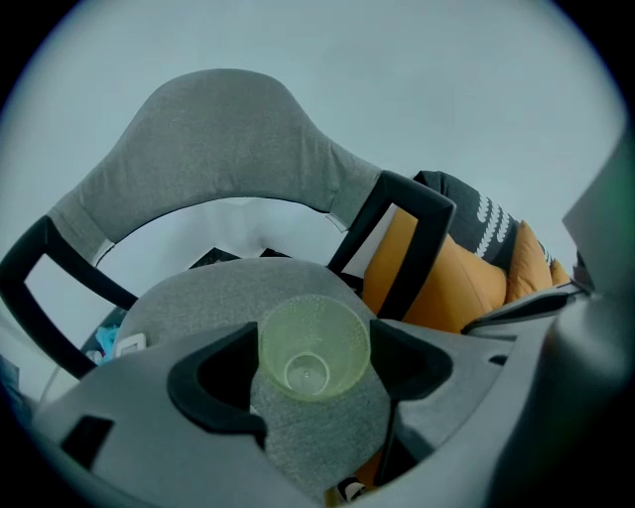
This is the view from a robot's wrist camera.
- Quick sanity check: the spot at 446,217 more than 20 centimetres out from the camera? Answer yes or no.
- no
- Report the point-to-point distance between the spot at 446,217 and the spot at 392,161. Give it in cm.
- 39.5 centimetres
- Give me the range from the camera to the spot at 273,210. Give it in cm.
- 63.9 centimetres
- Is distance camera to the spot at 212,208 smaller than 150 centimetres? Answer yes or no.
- yes
